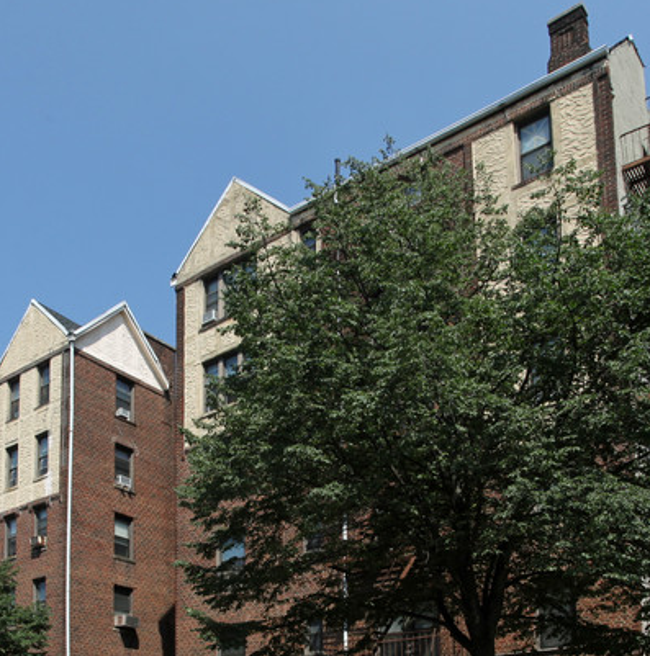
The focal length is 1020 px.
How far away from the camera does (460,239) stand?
16.5 meters

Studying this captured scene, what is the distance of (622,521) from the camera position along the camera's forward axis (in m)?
12.7

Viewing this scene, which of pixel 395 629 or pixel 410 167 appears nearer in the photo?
pixel 410 167

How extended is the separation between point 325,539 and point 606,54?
48.8 feet

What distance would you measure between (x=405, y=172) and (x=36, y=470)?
23.7 meters

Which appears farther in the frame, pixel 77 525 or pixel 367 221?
pixel 77 525

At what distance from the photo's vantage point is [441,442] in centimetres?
1387

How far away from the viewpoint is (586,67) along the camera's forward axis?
26.1 m

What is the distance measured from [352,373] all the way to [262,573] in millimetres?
3808

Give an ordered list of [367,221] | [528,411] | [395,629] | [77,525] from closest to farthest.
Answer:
[528,411] < [367,221] < [395,629] < [77,525]

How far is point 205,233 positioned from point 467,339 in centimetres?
2162

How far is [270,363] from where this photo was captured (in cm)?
1523

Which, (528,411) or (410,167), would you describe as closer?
(528,411)

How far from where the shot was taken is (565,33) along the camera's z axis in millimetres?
28361

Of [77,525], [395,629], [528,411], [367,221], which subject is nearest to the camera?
[528,411]

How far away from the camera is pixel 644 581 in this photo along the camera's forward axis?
15250 millimetres

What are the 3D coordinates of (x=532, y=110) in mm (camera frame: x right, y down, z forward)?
(5399, -5628, 26893)

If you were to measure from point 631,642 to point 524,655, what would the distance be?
8.21m

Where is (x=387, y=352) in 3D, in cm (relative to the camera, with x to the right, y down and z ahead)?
(85, 34, 1385)

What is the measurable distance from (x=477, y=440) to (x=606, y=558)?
231 centimetres

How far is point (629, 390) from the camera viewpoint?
1380 cm

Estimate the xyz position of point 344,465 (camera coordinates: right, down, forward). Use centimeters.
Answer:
(28, 199, 1463)

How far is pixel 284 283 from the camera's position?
16349 millimetres
